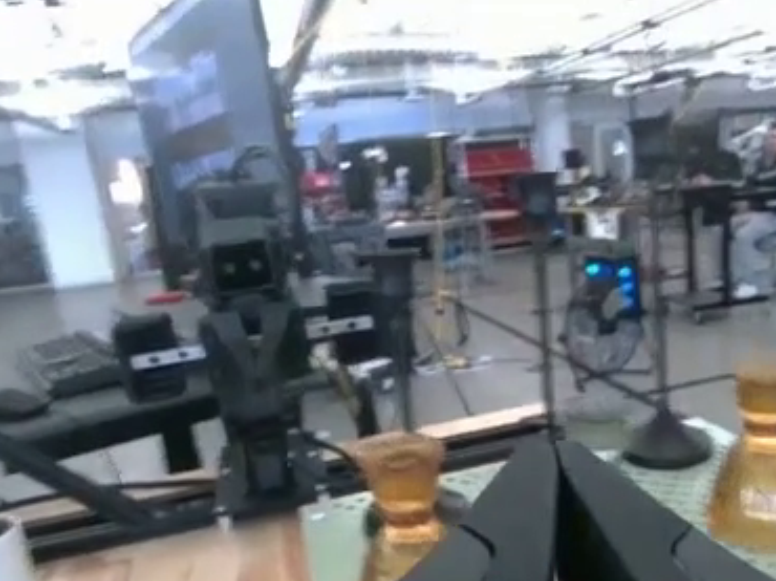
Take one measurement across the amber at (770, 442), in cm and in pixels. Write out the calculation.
True size ~ 9.9 cm
Endpoints: (770, 363), (770, 550)
Size in pixels = 550 - 363 = 187 px
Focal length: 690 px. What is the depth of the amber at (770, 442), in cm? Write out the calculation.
Depth = focal length * true size / size in pixels = 690 * 9.9 / 187 = 36.5 cm
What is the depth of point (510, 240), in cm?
566.7
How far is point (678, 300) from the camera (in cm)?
524.3
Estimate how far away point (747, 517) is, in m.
0.37
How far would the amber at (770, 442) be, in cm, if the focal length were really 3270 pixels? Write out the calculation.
Depth = focal length * true size / size in pixels = 3270 * 9.9 / 187 = 173.1 cm
